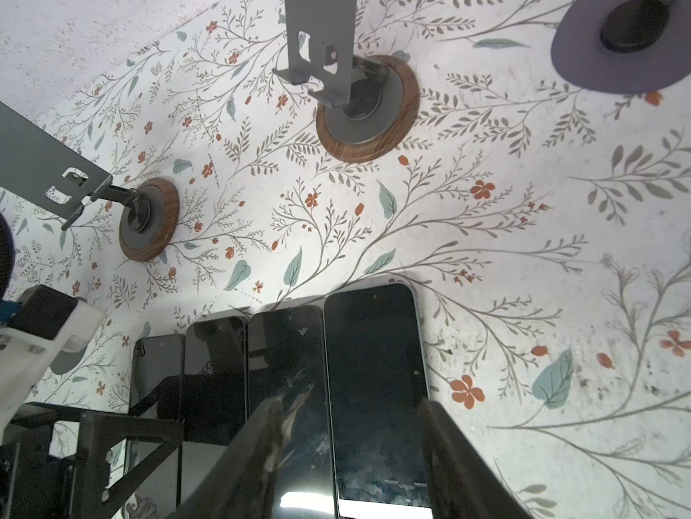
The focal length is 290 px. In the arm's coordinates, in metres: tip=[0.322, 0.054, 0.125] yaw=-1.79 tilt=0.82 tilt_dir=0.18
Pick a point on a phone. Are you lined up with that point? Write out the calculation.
Phone: at (378, 384)
Where the gripper would land if lowered vertically: (411, 377)
Error right in the picture ~ -0.023 m
Error up in the picture ~ -0.004 m
Picture right, in the arm's axes = (cos(yaw), sin(yaw)) = (cos(-1.79), sin(-1.79)) = (-0.217, -0.976)
Picture up, in the arm's axes = (-sin(yaw), cos(yaw)) = (0.976, -0.217)
Move = error right * picture right + error up * picture up = -0.023 * (-0.217, -0.976) + (-0.004) * (0.976, -0.217) = (0.001, 0.023) m
Goal = tip + move = (0.322, 0.054) + (0.001, 0.023) = (0.323, 0.077) m
Distance to move = sqrt(0.001**2 + 0.023**2) = 0.023 m
Lined up (within 0.02 m)? 0.023 >= 0.02, so no
